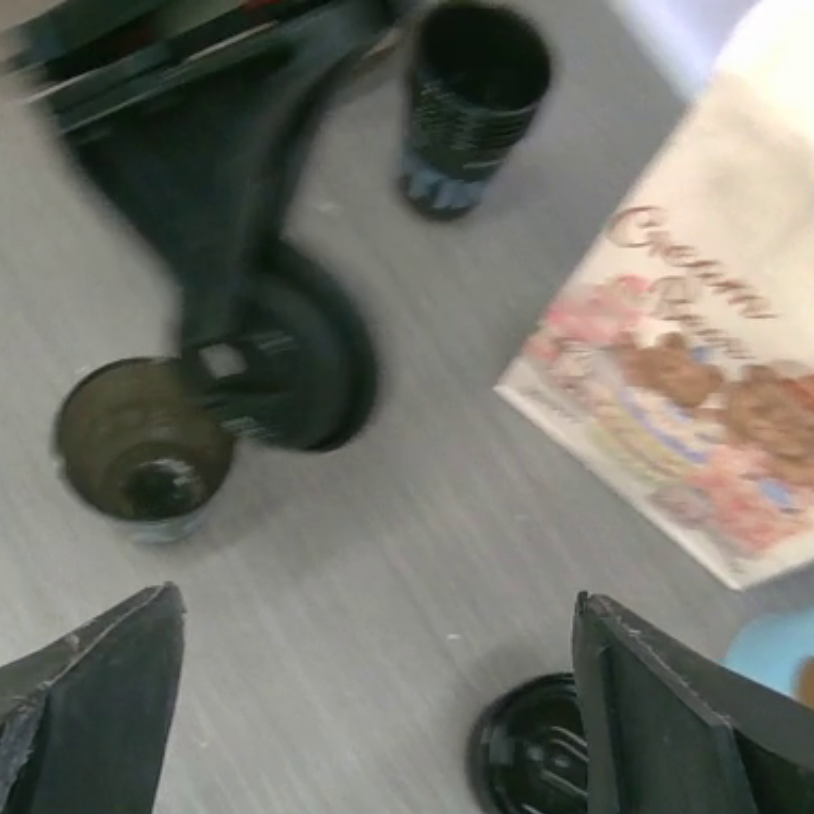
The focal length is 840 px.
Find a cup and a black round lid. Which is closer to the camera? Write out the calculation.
Cup: at (479, 80), depth ≈ 53.9 cm
Black round lid: at (526, 757), depth ≈ 43.2 cm
Depths: 43.2 < 53.9
Answer: black round lid
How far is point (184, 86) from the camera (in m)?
0.219
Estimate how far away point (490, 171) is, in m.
0.545
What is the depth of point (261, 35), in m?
0.204
